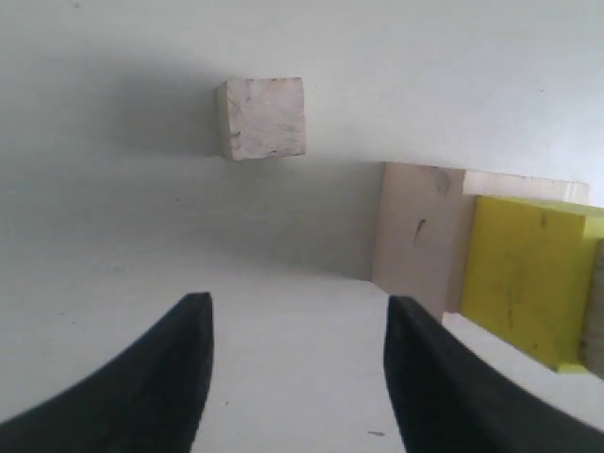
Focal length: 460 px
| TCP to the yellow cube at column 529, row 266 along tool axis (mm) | 72 |
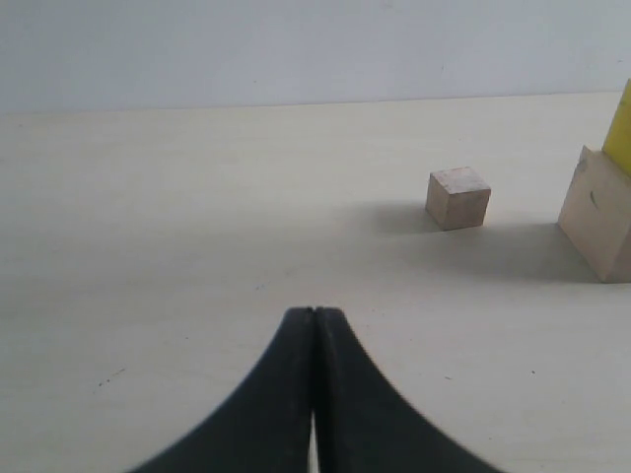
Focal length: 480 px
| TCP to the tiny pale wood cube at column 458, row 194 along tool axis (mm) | 295 |
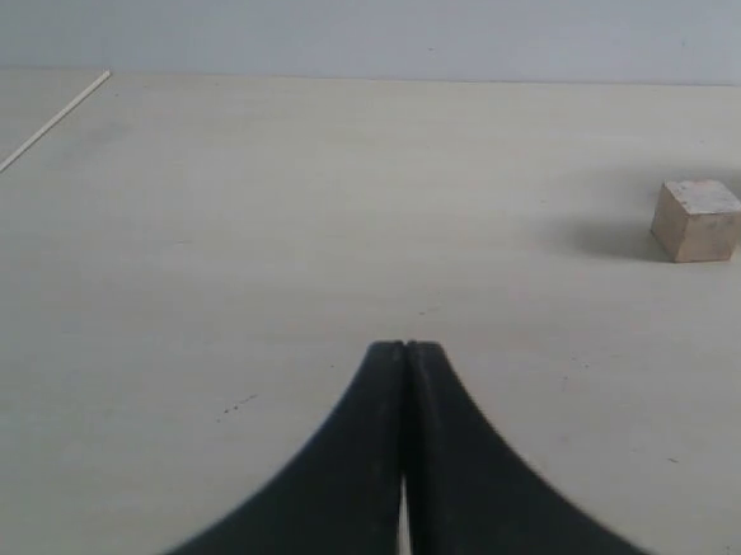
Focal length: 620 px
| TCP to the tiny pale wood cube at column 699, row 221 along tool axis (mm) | 274 |
